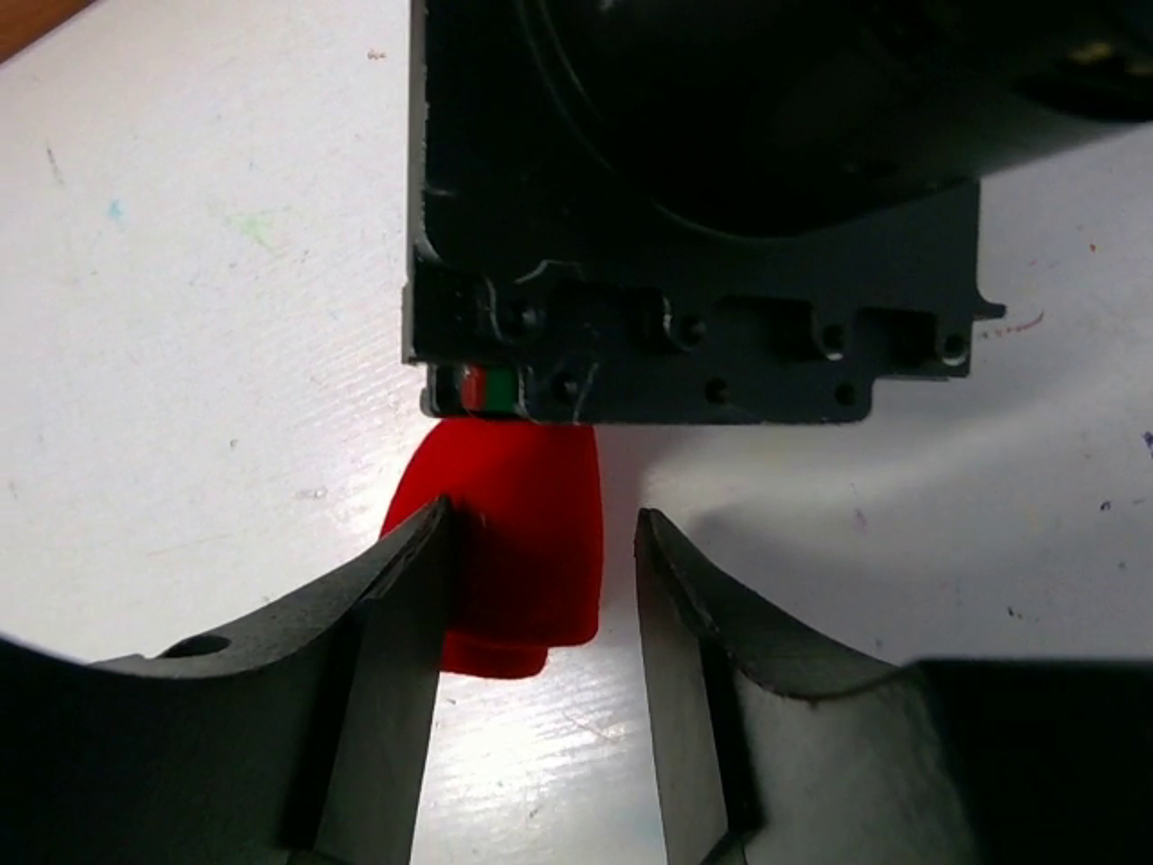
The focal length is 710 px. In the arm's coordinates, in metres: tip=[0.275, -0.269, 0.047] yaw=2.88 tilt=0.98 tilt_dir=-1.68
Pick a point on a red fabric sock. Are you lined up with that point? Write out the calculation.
Red fabric sock: pixel (523, 482)
Spot straight below the gripper: (546, 520)
Offset right in the image ≈ -0.004 m
Offset up in the image ≈ 0.008 m
Image right, in the arm's axes = (cos(yaw), sin(yaw)) = (cos(2.88), sin(2.88)) = (-0.966, 0.259)
Image up, in the arm's axes = (-sin(yaw), cos(yaw)) = (-0.259, -0.966)
Move = offset right · image right + offset up · image up = -0.004 · (-0.966, 0.259) + 0.008 · (-0.259, -0.966) = (0.002, -0.009) m
Goal = tip + move = (0.275, -0.269) + (0.002, -0.009) = (0.277, -0.278) m
Distance to move = √(0.002² + (-0.009)²) = 0.009 m
Lined up (within 0.02 m)? 0.009 < 0.02, so yes
